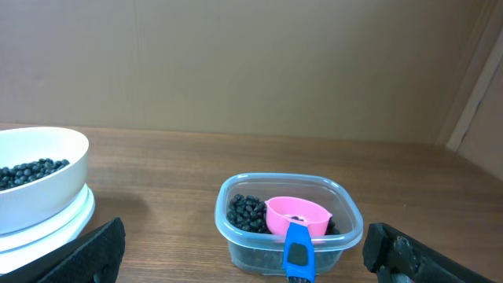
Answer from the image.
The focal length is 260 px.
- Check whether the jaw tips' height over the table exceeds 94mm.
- yes
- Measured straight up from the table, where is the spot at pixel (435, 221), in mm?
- 0mm
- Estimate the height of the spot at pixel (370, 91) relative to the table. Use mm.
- 127mm
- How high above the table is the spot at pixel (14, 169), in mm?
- 56mm
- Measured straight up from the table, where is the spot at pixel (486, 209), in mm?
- 0mm
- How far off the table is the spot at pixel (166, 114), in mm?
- 38mm
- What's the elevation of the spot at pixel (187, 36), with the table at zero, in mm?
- 219mm
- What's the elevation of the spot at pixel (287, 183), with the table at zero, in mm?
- 65mm
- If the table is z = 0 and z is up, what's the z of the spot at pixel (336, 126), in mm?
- 33mm
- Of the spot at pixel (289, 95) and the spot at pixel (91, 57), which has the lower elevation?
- the spot at pixel (289, 95)
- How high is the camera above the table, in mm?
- 261mm
